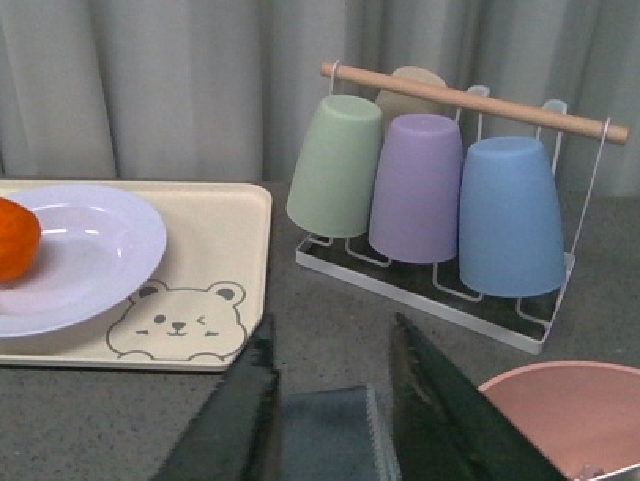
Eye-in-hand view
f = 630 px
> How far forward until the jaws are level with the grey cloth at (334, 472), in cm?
Along the gripper's pointing direction, the grey cloth at (334, 472) lies ahead of the fingertips by 17.7 cm.
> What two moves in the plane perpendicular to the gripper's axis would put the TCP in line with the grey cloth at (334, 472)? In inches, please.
The sideways and vertical offset from the gripper's axis to the grey cloth at (334, 472) is 1.3 in to the right and 11.2 in down.
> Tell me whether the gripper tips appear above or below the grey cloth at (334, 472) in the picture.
The gripper tips appear above the grey cloth at (334, 472) in the picture.
